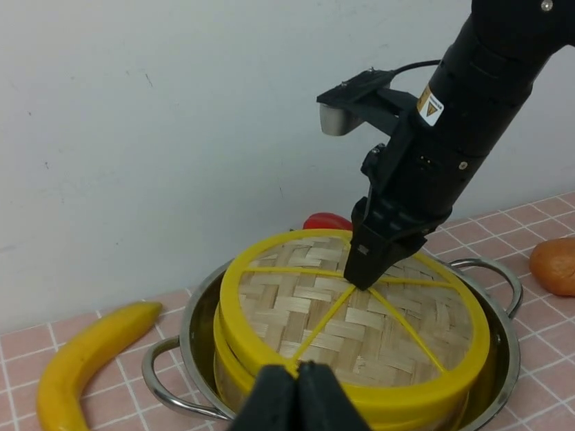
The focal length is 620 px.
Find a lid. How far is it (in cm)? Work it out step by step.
Location: (400, 338)
Opposite edges: (225, 272), (481, 367)
Apparent size = sqrt((481 - 225)**2 + (367 - 272)**2) = 273 px
Physical size ~ 21.2 cm
Depth = focal length * physical size / apparent size = 620 * 21.2 / 273 = 48.1 cm
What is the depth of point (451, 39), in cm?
64.7
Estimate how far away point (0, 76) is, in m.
0.487
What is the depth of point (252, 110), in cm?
59.5
